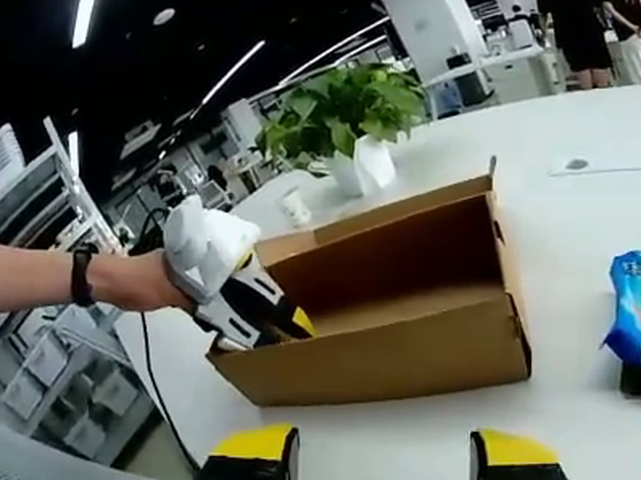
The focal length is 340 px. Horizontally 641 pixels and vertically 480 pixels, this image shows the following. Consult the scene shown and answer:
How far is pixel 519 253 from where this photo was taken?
12.95 inches

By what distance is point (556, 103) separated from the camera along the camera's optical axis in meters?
0.727

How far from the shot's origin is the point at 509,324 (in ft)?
0.600

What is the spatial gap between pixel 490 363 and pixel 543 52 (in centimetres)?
334.3

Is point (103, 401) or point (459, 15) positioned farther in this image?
point (459, 15)

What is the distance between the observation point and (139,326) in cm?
96.0

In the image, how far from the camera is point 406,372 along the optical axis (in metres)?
0.237

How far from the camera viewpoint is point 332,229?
1.816 ft

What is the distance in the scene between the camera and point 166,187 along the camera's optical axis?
221.64 inches

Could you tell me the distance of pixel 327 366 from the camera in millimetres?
261

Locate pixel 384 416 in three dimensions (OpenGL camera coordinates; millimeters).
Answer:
(49, -146, -252)

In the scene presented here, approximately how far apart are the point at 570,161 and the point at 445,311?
1.421ft

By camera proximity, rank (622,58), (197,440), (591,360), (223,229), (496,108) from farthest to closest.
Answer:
(622,58) > (496,108) > (197,440) > (223,229) > (591,360)

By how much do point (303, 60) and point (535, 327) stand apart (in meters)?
6.281

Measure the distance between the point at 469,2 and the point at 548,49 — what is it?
3.688 m

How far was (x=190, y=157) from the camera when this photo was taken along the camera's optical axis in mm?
5801

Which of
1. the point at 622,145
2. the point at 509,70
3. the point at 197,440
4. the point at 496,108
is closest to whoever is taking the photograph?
the point at 197,440

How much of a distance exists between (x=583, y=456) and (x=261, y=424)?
30.1 cm

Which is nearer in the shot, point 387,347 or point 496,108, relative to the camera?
point 387,347

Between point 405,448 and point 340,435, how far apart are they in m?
0.064

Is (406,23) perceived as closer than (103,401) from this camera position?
No

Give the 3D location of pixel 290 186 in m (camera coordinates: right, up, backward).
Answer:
(-0.130, 0.228, -1.434)

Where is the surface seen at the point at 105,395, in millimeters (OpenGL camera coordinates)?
(-1528, -982, -1818)
